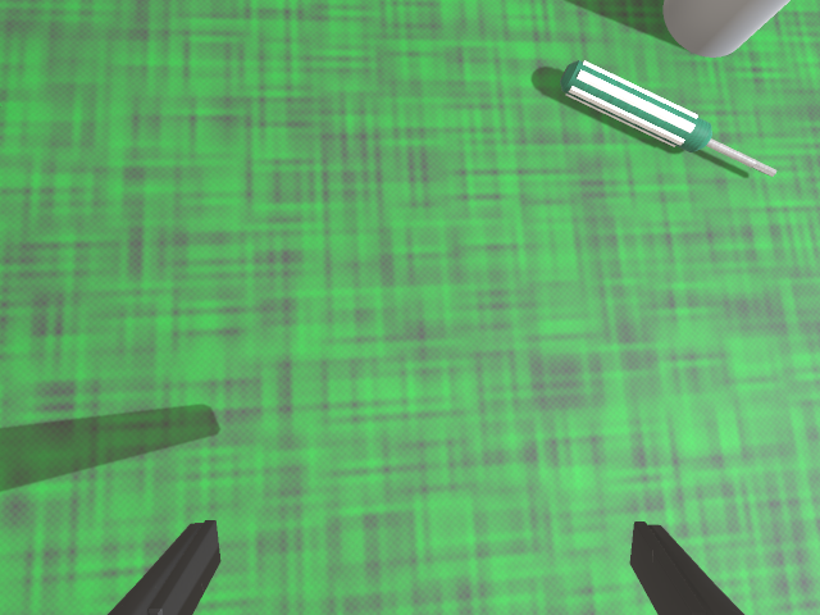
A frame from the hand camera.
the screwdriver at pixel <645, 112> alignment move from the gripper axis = Right: 9.5 centimetres; up: 10.0 centimetres
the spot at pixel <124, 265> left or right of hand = Left
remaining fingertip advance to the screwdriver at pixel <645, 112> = 14.4 centimetres
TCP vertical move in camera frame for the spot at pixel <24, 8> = Up
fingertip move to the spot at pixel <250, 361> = Left: 6.6 centimetres; up: 0.4 centimetres; forward: 9.5 centimetres
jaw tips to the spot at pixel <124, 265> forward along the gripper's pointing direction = 10.3 centimetres
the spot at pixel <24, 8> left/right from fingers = Left: 16.4 centimetres
